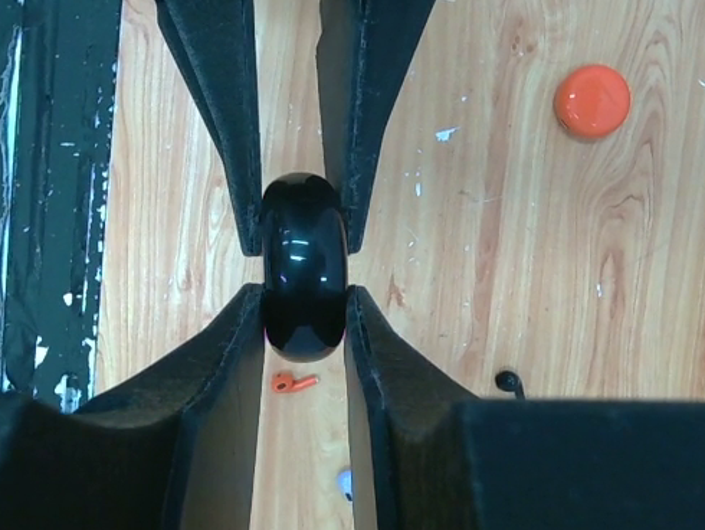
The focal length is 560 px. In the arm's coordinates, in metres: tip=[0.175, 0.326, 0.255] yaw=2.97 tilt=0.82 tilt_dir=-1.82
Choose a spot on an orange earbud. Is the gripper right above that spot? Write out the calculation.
Orange earbud: at (282, 380)
Where the gripper would land: (306, 300)
Gap right in the image ≈ -0.007 m
Gap up in the image ≈ -0.099 m
Image right, in the arm's axes = (cos(yaw), sin(yaw)) = (cos(2.97), sin(2.97)) = (-0.985, 0.171)
Image up, in the arm's axes = (-sin(yaw), cos(yaw)) = (-0.171, -0.985)
Move = gap right * image right + gap up * image up = -0.007 * (-0.985, 0.171) + (-0.099) * (-0.171, -0.985) = (0.024, 0.096) m
Goal = tip + move = (0.175, 0.326) + (0.024, 0.096) = (0.199, 0.422) m
Distance to move = sqrt(0.024^2 + 0.096^2) = 0.099 m
Lined up (within 0.02 m)? 0.099 >= 0.02, so no
